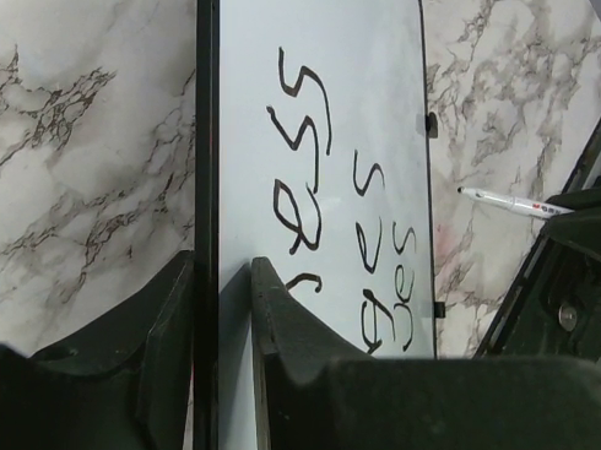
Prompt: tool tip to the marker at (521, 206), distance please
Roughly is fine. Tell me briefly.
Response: Close to 212 mm.

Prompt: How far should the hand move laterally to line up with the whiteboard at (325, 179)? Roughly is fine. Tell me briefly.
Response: Roughly 42 mm to the right.

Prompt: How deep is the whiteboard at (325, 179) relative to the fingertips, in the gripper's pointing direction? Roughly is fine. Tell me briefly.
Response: Roughly 56 mm.

